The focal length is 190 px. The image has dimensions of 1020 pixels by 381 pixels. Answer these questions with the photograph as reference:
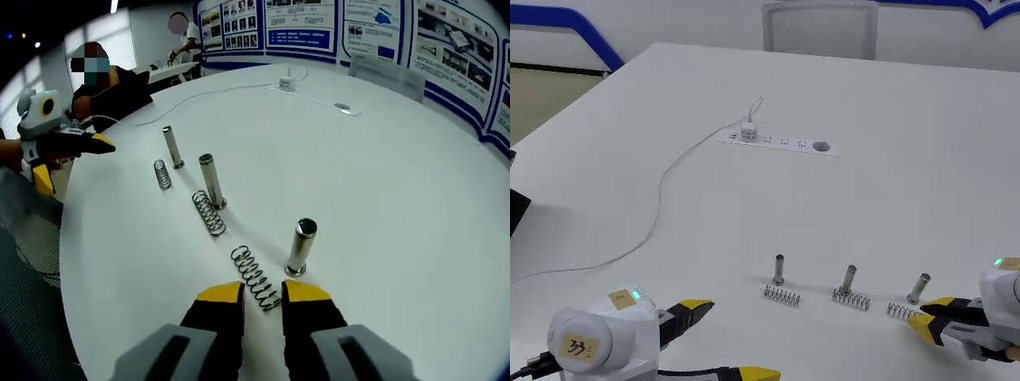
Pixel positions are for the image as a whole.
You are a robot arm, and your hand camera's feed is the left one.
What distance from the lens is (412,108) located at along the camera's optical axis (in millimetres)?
469

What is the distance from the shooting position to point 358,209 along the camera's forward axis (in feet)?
0.562

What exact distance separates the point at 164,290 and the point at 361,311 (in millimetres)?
152

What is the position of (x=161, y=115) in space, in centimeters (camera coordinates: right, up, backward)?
(-23.3, 18.5, -40.8)

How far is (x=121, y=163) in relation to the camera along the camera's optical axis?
0.879ft

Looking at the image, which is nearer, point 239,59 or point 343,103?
point 343,103

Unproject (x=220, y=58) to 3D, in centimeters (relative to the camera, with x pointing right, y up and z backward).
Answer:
(-74.4, 273.9, -321.2)

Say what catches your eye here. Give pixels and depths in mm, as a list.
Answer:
- pin (302, 245): 100 mm

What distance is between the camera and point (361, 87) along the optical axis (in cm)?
58.0

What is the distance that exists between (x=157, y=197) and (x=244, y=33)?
3.416 metres

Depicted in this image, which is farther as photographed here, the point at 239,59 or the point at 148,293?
the point at 239,59

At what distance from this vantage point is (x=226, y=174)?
0.222m

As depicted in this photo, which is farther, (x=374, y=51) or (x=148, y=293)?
(x=374, y=51)

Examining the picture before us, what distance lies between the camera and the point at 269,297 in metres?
0.121

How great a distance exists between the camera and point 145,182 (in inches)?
8.78

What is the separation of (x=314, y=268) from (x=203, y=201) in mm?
117

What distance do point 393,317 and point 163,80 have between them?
253.5 centimetres

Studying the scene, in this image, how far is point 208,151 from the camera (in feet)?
0.857
